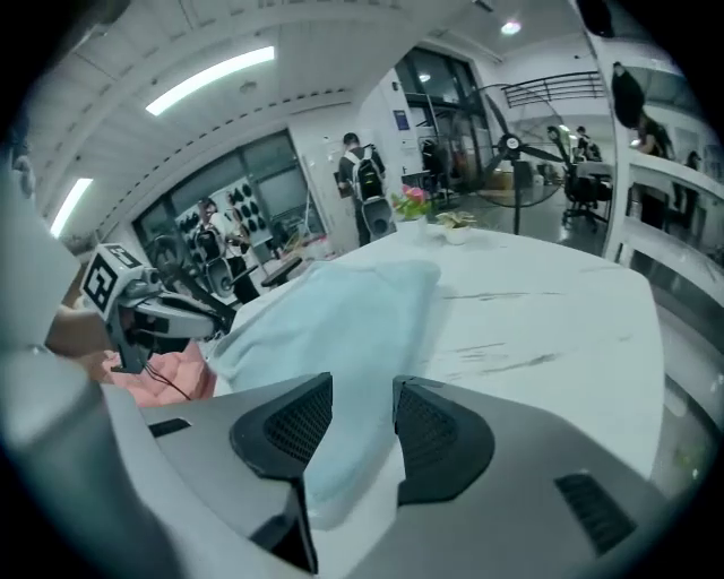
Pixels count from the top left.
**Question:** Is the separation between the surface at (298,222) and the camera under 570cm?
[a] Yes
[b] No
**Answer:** a

